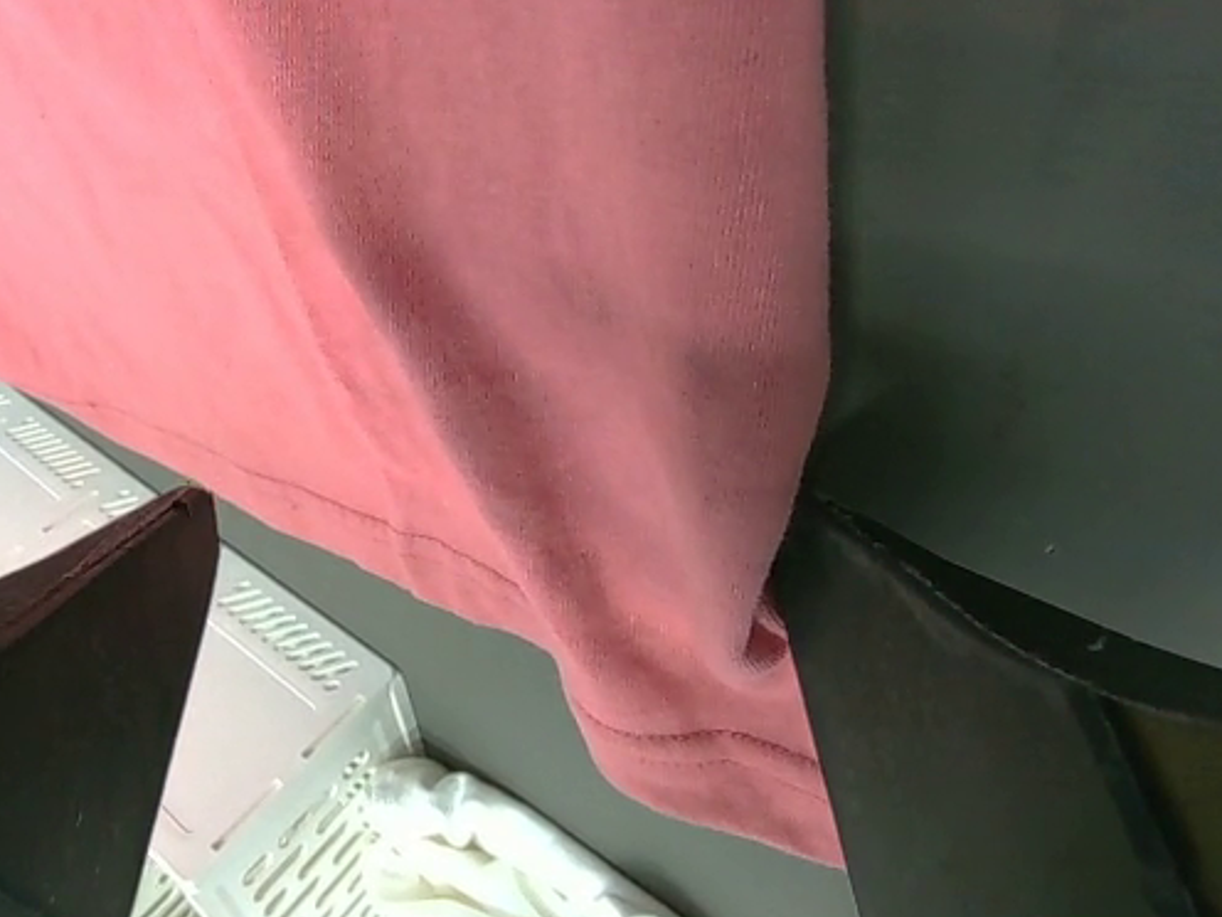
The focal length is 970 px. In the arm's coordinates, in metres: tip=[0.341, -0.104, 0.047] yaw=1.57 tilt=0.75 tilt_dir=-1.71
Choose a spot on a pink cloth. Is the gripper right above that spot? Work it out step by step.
Pink cloth: at (356, 141)
Where the gripper would land: (578, 432)
Gap right in the image ~ -0.043 m
Gap up in the image ~ 0.040 m
Image right, in the arm's axes = (cos(yaw), sin(yaw)) = (cos(1.57), sin(1.57)) = (0.001, 1.000)
Image up, in the arm's axes = (-sin(yaw), cos(yaw)) = (-1.000, 0.001)
Move = gap right * image right + gap up * image up = -0.043 * (0.001, 1.000) + 0.040 * (-1.000, 0.001) = (-0.040, -0.043) m
Target = tip + move = (0.341, -0.104) + (-0.040, -0.043) = (0.301, -0.147) m
Distance to move = sqrt((-0.040)**2 + (-0.043)**2) = 0.059 m
Lined up (within 0.02 m)? 0.059 >= 0.02, so no
